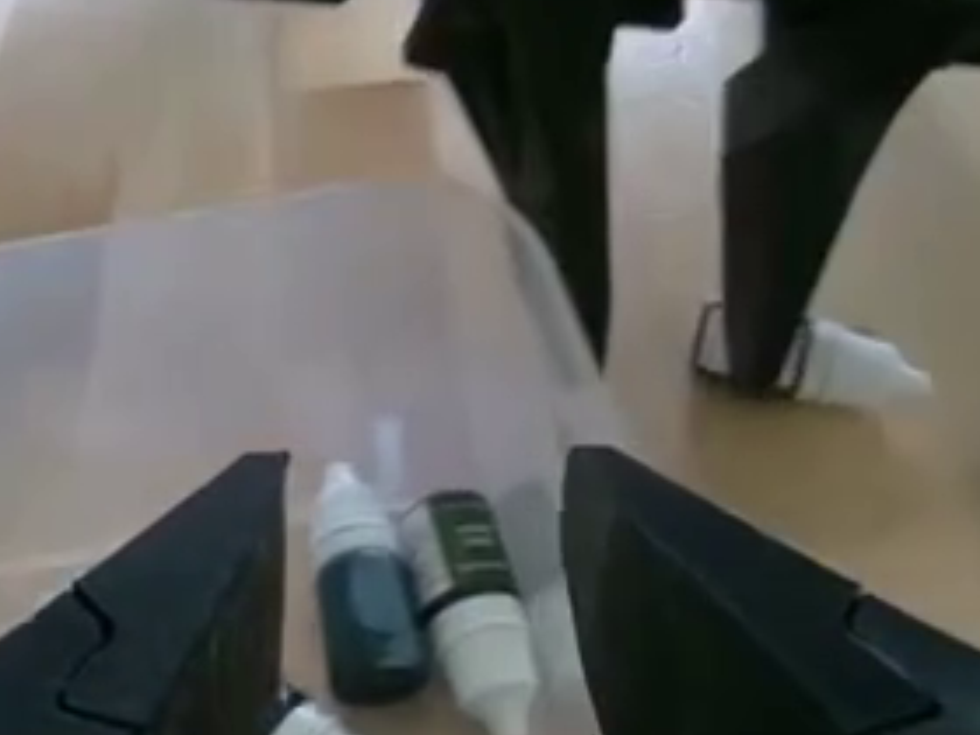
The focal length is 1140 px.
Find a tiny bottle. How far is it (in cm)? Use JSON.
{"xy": [365, 586], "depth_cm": 21.0}
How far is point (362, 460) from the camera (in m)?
0.251
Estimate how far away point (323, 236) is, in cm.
30.5
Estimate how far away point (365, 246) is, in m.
0.300
